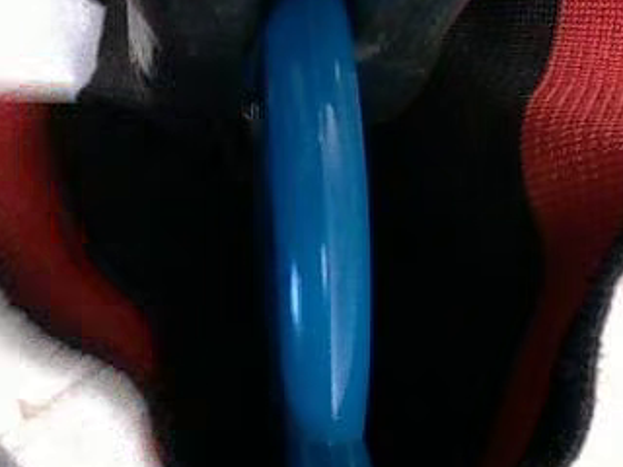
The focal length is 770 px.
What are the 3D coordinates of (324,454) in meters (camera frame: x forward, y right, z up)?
(0.076, 0.001, -0.021)

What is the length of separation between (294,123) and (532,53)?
44 mm

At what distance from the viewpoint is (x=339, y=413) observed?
0.075m

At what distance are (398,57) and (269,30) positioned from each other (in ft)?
0.051

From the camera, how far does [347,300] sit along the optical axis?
0.072 meters

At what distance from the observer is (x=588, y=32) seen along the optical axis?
9.5 cm

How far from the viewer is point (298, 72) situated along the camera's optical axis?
0.065 metres

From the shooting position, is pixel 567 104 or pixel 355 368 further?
pixel 567 104

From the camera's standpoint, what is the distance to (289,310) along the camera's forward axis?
72 millimetres

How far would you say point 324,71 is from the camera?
0.065m

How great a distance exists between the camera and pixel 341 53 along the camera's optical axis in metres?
0.066

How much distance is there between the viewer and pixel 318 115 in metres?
0.066

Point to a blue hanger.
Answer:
[312, 269]

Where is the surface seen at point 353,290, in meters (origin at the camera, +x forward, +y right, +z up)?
(0.072, 0.004, -0.005)

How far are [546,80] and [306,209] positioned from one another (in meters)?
0.044

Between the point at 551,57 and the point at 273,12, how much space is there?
0.148 feet
